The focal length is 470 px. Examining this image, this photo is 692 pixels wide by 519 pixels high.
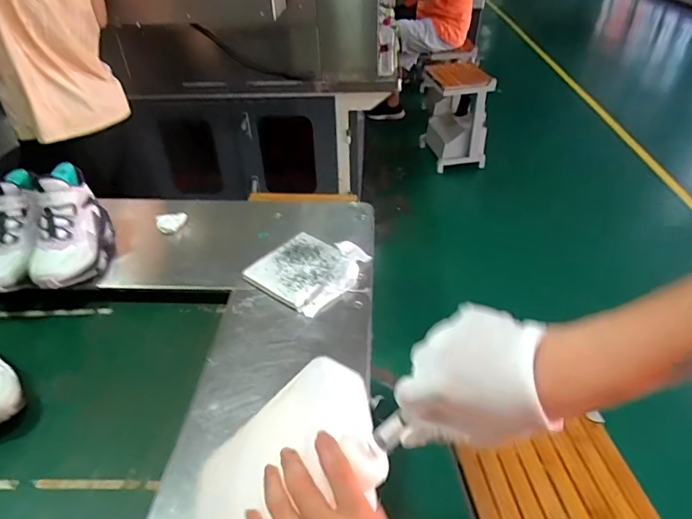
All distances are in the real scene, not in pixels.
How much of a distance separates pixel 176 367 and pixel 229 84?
4.493ft

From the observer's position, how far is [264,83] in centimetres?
183.5

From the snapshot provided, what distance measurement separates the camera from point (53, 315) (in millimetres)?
815

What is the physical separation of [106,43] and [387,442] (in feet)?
5.623

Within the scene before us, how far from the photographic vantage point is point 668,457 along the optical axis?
79.9 centimetres

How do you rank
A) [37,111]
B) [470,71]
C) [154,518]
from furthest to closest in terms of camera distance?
[470,71]
[37,111]
[154,518]

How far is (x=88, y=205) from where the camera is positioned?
2.870 feet

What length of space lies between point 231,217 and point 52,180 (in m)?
0.322

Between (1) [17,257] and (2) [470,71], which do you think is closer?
(1) [17,257]

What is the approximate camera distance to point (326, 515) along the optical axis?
0.333 metres

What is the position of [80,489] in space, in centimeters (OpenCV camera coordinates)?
(-32.0, 27.7, 57.2)

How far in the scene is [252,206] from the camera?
1007mm

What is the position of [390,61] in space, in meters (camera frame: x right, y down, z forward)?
(0.170, -0.759, 1.825)

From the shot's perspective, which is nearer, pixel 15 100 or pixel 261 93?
pixel 15 100

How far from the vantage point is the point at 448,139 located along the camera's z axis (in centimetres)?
262.3

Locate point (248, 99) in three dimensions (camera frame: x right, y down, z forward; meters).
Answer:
(-0.384, -0.627, 1.863)

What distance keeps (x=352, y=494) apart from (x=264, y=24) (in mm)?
1637

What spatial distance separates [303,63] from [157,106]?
576 millimetres

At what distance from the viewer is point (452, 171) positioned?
8.865ft

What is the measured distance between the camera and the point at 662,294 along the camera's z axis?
0.325 m

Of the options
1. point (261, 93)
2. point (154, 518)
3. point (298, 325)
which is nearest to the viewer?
point (154, 518)

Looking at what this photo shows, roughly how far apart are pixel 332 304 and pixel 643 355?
515 millimetres

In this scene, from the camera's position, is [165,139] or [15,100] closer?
[15,100]
